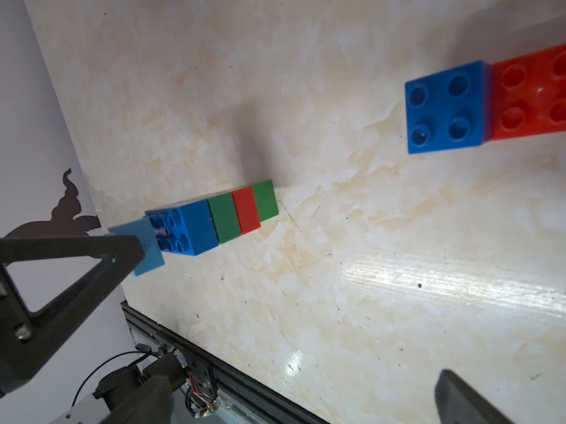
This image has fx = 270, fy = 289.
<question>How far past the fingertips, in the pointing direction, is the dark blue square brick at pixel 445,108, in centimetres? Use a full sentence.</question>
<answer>Looking down the gripper's axis, the fingertips are behind the dark blue square brick at pixel 445,108 by 6.9cm.</answer>
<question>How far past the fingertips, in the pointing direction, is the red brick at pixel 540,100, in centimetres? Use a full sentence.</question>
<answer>Looking down the gripper's axis, the fingertips are behind the red brick at pixel 540,100 by 6.5cm.</answer>
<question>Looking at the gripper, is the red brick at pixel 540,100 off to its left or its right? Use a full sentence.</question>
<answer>Relative to the end effector, the red brick at pixel 540,100 falls on the right.</answer>
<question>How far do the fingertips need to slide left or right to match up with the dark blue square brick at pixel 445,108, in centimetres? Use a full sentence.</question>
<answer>Relative to the jaws, the side-to-side position of the dark blue square brick at pixel 445,108 is 6.2cm to the right.</answer>
